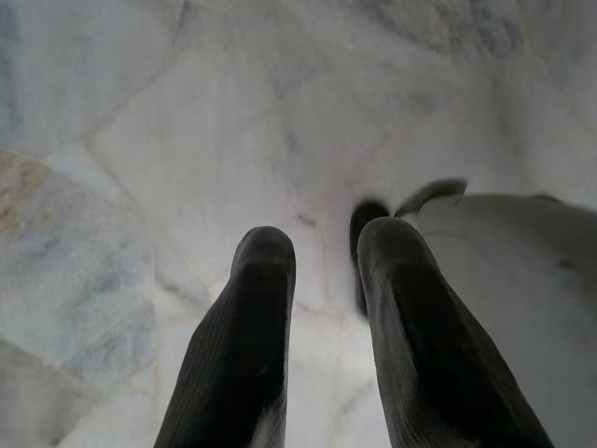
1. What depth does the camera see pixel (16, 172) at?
64.4 centimeters
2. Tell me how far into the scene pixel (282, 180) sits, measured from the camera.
61.4 centimeters
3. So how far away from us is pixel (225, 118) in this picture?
62.2 centimeters
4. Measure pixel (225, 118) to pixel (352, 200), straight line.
25.1 centimeters
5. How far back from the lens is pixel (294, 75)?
60.8 centimeters
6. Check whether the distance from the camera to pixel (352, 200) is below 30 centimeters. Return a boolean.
False
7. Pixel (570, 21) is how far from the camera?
58.1 centimeters
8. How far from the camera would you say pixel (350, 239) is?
62.3 centimeters
